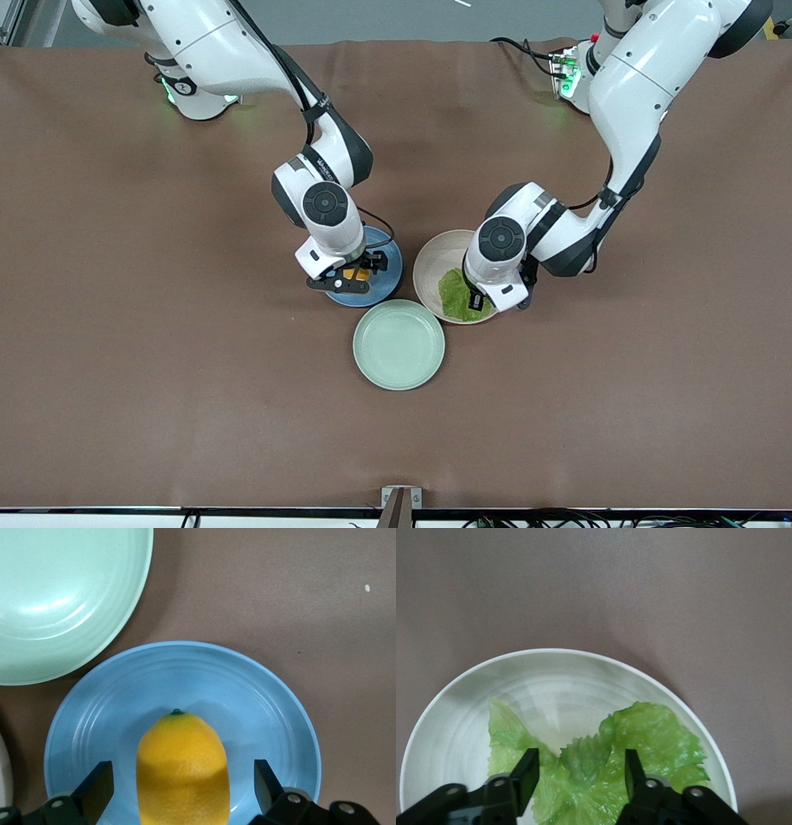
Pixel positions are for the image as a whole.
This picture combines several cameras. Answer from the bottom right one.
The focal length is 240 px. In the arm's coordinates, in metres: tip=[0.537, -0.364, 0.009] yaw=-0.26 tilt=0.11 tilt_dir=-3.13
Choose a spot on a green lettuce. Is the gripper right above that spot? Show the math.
Green lettuce: at (600, 772)
Spot straight below the gripper: (580, 769)
Error right in the picture: about 0.013 m
Error up in the picture: about 0.000 m
Picture right, in the arm's axes = (cos(yaw), sin(yaw)) = (cos(-0.26), sin(-0.26)) = (0.966, -0.257)
Picture up, in the arm's axes = (-sin(yaw), cos(yaw)) = (0.257, 0.966)
Move = error right * picture right + error up * picture up = 0.013 * (0.966, -0.257) + 0.000 * (0.257, 0.966) = (0.013, -0.003) m
New position = tip + move = (0.537, -0.364) + (0.013, -0.003) = (0.550, -0.367) m
Distance to move = sqrt(0.013^2 + (-0.003)^2) = 0.013 m
Lined up (within 0.02 m)? 0.013 < 0.02, so yes
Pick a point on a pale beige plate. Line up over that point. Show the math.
Pale beige plate: at (464, 713)
Spot straight below the gripper: (580, 769)
Error right in the picture: about -0.079 m
Error up in the picture: about 0.040 m
Picture right, in the arm's axes = (cos(yaw), sin(yaw)) = (cos(-0.26), sin(-0.26)) = (0.966, -0.257)
Picture up, in the arm's axes = (-sin(yaw), cos(yaw)) = (0.257, 0.966)
Move = error right * picture right + error up * picture up = -0.079 * (0.966, -0.257) + 0.040 * (0.257, 0.966) = (-0.066, 0.059) m
New position = tip + move = (0.537, -0.364) + (-0.066, 0.059) = (0.471, -0.305) m
Distance to move = sqrt((-0.066)^2 + 0.059^2) = 0.089 m
Lined up to begin with (within 0.02 m)? 0.089 >= 0.02, so no
